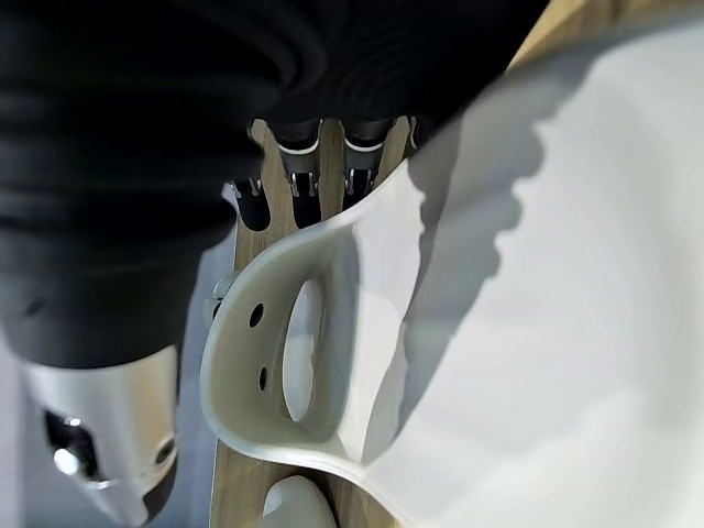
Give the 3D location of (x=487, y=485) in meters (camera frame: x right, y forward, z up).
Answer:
(0.038, 0.087, -0.051)

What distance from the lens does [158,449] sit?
0.071 metres

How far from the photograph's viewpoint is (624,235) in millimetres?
71

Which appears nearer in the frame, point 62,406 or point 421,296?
point 62,406

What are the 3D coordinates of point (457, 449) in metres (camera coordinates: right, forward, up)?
(0.032, 0.091, -0.044)

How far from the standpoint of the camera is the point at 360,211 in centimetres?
10.1

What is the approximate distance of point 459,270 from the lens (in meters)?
0.087

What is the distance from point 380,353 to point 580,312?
0.165 ft

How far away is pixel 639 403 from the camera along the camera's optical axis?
0.230 ft

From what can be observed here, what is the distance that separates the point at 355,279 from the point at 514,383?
4.9cm

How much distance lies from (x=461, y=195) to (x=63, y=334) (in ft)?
0.280

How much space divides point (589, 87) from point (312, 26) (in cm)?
6.0

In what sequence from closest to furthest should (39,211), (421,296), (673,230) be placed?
(39,211)
(673,230)
(421,296)

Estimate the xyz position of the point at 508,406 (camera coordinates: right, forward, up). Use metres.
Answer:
(0.042, 0.084, -0.030)

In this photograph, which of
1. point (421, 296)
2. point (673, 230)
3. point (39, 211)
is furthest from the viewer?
point (421, 296)

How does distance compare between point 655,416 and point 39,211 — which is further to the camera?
point 655,416

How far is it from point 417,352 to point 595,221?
0.050m

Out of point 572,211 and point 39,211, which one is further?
point 572,211

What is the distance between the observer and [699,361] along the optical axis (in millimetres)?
65

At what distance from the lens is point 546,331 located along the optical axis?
79 millimetres

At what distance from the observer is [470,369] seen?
0.287 feet

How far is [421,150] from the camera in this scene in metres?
0.091

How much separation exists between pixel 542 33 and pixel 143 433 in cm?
13.0
